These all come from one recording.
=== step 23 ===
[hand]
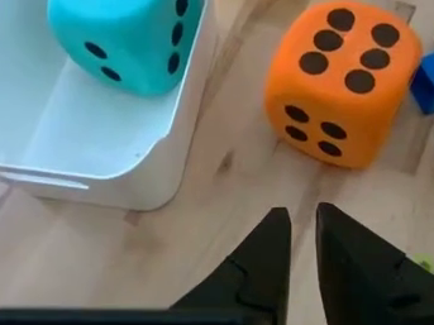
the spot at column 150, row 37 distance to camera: 27.5 centimetres
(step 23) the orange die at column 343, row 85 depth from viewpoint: 21.7 centimetres
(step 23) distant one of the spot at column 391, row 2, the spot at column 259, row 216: the spot at column 391, row 2
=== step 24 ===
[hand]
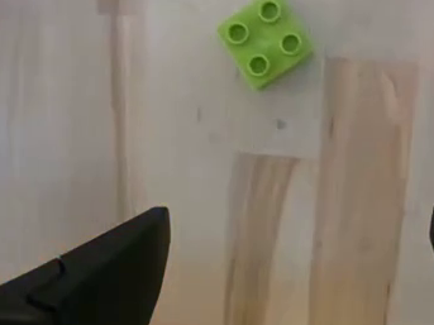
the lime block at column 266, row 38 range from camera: 17.0 centimetres
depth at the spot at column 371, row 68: 18.4 centimetres
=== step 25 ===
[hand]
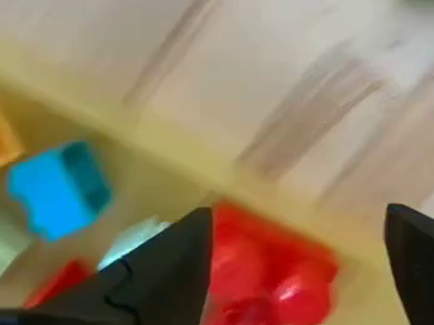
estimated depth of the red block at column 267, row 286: 17.7 centimetres
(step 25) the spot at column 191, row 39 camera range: 18.0 centimetres
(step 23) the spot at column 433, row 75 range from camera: 26.7 centimetres
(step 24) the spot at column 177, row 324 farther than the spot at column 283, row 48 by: 5.7 centimetres
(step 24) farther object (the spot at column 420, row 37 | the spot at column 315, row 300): the spot at column 315, row 300
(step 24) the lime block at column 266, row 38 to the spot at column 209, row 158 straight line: 6.6 centimetres
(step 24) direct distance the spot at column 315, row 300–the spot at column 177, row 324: 7.5 centimetres
